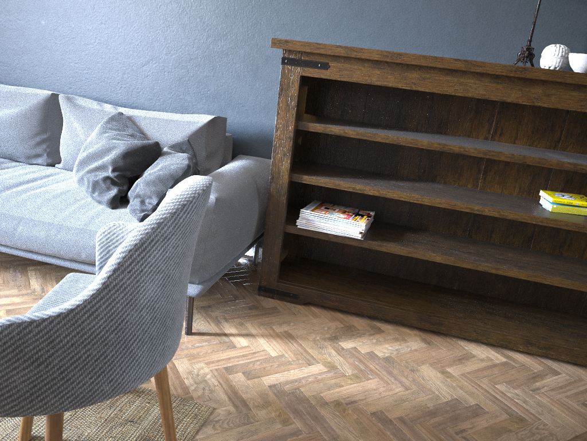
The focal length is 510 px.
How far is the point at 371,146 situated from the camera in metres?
2.49

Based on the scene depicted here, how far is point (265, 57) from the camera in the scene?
2.55 metres

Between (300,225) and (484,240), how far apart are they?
3.00 ft

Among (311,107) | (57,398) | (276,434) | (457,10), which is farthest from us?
(311,107)

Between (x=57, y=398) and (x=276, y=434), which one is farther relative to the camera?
(x=276, y=434)

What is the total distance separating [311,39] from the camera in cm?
247

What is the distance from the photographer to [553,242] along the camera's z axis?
94.2 inches

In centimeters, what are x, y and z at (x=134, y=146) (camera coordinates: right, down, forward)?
(-66, -34, 211)

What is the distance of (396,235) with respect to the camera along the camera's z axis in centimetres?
239

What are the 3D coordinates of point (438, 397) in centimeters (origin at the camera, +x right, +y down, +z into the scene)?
(53, 61, 185)

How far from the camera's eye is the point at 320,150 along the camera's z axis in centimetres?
257

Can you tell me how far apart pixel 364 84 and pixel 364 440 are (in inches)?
62.3

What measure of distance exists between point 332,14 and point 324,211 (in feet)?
3.08

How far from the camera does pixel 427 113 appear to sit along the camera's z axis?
7.81 ft

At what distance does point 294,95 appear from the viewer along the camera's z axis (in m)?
2.14

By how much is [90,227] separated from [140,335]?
106 centimetres

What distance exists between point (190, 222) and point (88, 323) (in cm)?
29

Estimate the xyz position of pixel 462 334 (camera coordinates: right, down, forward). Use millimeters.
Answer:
(746, 466, 2239)

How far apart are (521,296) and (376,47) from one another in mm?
1399

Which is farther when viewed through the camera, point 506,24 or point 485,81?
point 506,24

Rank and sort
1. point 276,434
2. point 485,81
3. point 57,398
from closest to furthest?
point 57,398 < point 276,434 < point 485,81

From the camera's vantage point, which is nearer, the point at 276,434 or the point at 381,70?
the point at 276,434

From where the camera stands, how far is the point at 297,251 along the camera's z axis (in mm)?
2755
